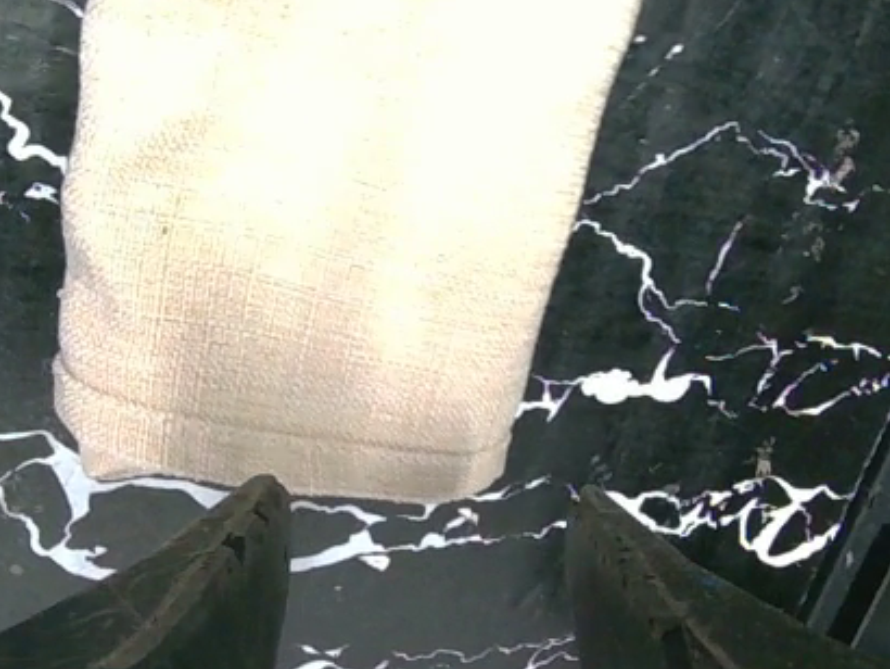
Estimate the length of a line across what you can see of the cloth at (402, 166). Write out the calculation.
Actual size: about 8.1 cm
Opposite edges: (75, 140), (581, 181)
Size in pixels = sqrt((581 - 75)^2 + (181 - 140)^2) = 508 px
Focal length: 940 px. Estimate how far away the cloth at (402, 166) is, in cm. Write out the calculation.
Depth = focal length * actual size / size in pixels = 940 * 8.1 / 508 = 15.0 cm
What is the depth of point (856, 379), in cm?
24.1
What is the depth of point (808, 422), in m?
0.242
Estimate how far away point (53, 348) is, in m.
0.167
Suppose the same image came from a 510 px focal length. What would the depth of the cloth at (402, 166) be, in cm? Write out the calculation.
Depth = focal length * actual size / size in pixels = 510 * 8.1 / 508 = 8.1 cm
